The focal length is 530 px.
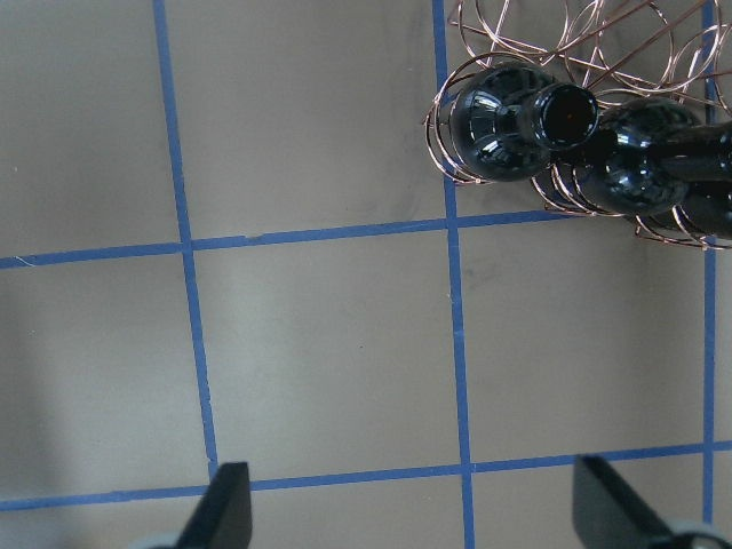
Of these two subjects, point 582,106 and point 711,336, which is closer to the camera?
point 582,106

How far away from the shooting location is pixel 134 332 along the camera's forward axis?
49.6cm

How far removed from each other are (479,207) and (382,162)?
97mm

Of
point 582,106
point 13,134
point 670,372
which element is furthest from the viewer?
point 670,372

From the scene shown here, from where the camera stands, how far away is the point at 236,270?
1.601 ft

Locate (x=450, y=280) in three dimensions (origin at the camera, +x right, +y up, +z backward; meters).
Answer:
(0.072, -0.009, -0.490)

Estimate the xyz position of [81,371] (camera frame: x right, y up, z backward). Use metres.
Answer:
(-0.276, -0.095, -0.501)

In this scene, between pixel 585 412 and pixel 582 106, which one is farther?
pixel 585 412

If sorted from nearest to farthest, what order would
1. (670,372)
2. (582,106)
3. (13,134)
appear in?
(582,106), (13,134), (670,372)

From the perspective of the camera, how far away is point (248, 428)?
0.509 m

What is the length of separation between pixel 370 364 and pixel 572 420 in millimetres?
203

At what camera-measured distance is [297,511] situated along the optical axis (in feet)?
1.708

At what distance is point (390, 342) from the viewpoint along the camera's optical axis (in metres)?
0.497

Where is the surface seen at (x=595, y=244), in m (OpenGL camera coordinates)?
(0.204, 0.025, -0.485)

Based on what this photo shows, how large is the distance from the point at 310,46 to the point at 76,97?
21.3cm

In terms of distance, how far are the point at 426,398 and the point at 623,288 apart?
211 millimetres

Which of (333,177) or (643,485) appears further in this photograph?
(643,485)

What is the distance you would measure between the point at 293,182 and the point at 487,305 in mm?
212

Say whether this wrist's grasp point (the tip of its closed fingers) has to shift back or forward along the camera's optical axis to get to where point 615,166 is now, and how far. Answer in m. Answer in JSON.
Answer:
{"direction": "forward", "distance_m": 0.157}

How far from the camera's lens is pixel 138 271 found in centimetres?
48.8

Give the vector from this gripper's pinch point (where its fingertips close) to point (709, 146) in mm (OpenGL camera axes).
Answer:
(151, 120, -94)

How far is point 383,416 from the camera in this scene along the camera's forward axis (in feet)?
1.664

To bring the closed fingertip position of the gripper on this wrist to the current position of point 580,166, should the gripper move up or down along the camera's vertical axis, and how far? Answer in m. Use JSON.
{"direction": "up", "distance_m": 0.128}

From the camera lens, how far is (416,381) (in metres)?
0.502

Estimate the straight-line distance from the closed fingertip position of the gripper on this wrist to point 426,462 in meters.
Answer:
0.378

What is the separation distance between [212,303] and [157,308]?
5.2 centimetres

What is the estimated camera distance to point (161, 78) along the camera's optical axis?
0.465m
